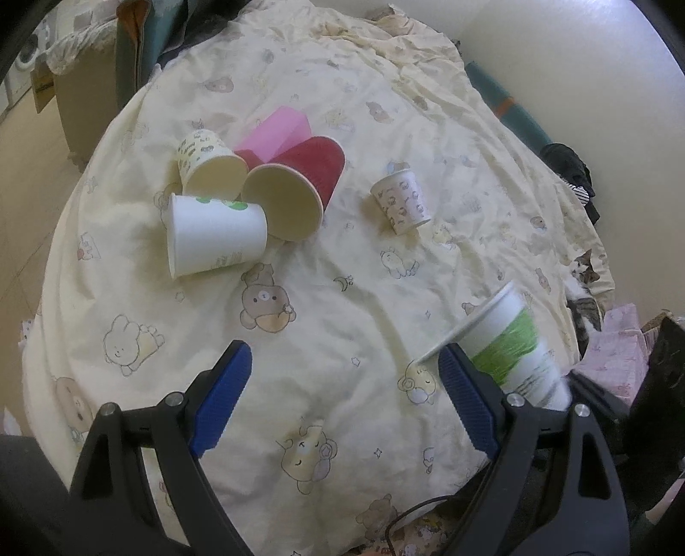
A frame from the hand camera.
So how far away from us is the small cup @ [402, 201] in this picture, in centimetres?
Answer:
31.7 cm
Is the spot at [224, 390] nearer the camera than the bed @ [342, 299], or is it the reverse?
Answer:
The spot at [224, 390]
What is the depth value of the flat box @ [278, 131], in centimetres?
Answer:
26.2 cm
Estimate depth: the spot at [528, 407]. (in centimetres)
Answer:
6.3 cm
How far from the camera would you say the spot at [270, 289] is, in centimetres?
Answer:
24.0 cm
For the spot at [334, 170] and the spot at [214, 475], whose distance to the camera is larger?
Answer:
The spot at [334, 170]
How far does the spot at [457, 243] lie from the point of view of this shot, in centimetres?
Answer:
40.2 cm
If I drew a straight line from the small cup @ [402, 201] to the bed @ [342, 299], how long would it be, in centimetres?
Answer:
14.7 cm
